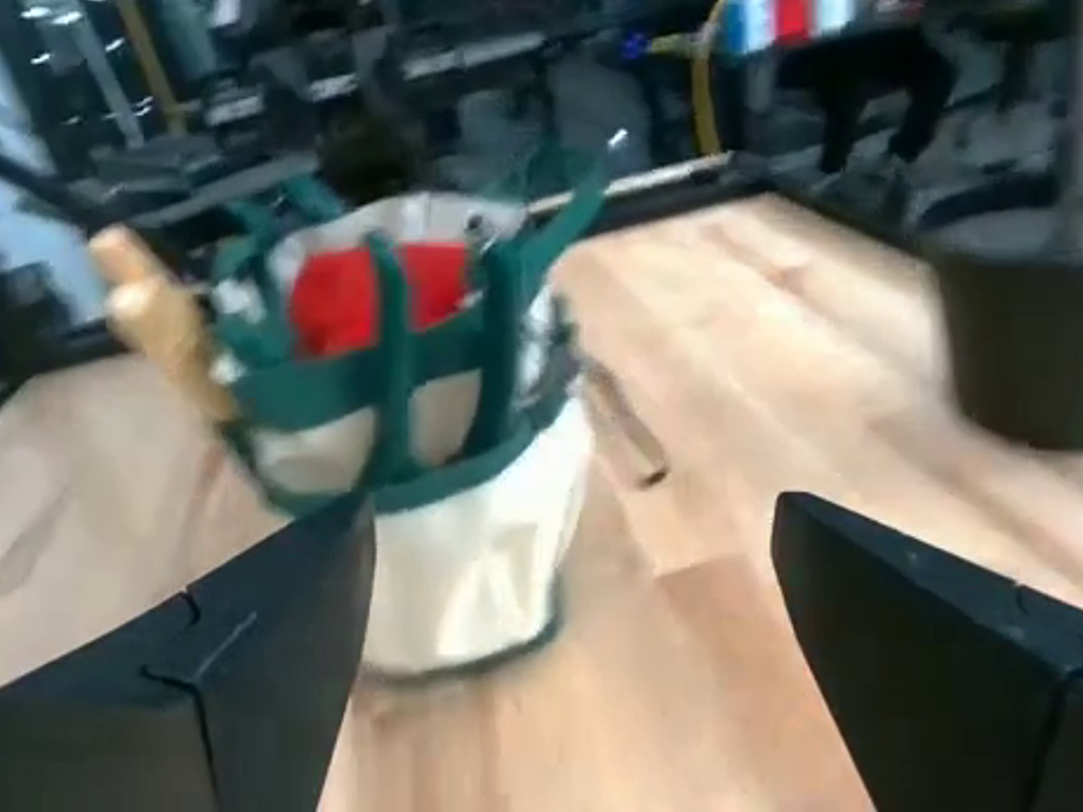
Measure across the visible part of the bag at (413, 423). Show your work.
Physical size ≈ 21.3 cm
Opposite edges: (408, 196), (419, 673)
Apparent size = √((419 − 408)² + (673 − 196)²) = 477 px
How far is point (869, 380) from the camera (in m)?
0.42
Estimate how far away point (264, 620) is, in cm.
6.9
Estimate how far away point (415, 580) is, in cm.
25.5
